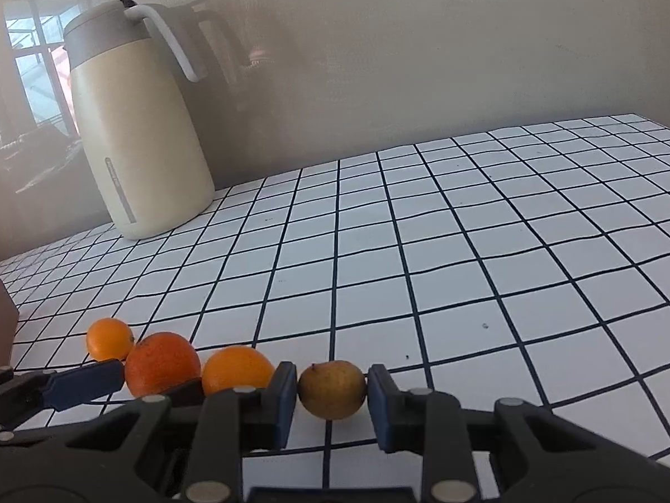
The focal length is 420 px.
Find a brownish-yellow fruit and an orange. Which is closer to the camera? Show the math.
Brownish-yellow fruit: at (331, 388), depth ≈ 13.4 cm
Orange: at (164, 360), depth ≈ 19.6 cm
Depths: 13.4 < 19.6
Closer to the camera: brownish-yellow fruit
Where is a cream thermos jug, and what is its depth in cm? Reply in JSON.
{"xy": [133, 118], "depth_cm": 37.8}
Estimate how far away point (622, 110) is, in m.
0.454
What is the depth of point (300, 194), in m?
0.427
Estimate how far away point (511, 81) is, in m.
0.457
